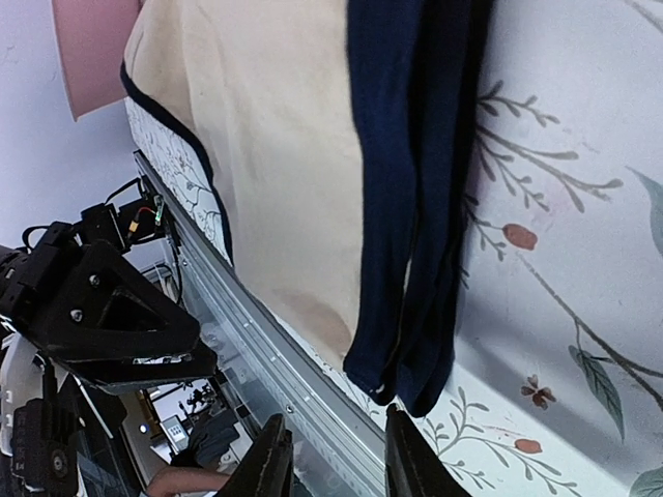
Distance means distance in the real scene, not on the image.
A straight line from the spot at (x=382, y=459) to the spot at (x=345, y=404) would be 4 centimeters long.
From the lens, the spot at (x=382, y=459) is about 19 centimeters away.
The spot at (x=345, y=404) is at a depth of 21 centimeters.
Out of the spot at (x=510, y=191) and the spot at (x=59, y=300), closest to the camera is the spot at (x=510, y=191).
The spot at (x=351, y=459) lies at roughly 24 centimeters from the camera.
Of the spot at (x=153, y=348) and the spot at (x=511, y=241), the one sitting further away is the spot at (x=153, y=348).
